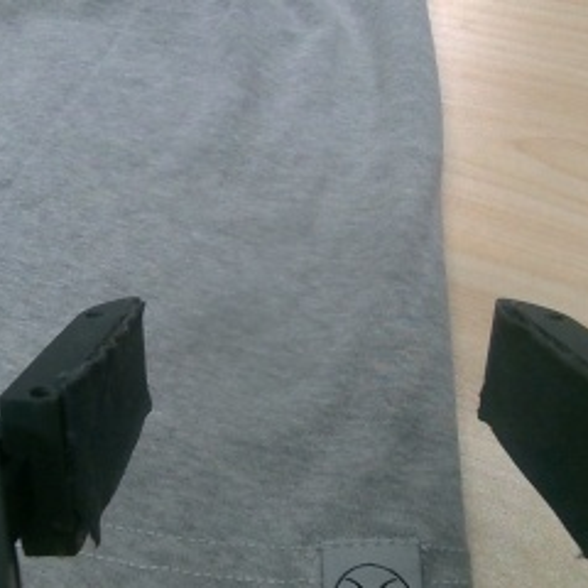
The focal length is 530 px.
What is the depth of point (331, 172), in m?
0.181
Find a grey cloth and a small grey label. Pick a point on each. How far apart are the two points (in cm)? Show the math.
Grey cloth: pixel (28, 160), depth ≈ 18.8 cm
Small grey label: pixel (366, 564), depth ≈ 11.8 cm
Offset in the image plane ≈ 15.1 cm
Depth offset = 18.8 − 11.8 = 7.0 cm
Total distance = √(offset in the image plane² + depth offset²) = √(15.1² + 7.0²) = 16.6 cm
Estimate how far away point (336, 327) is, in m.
0.151
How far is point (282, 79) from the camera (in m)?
0.207
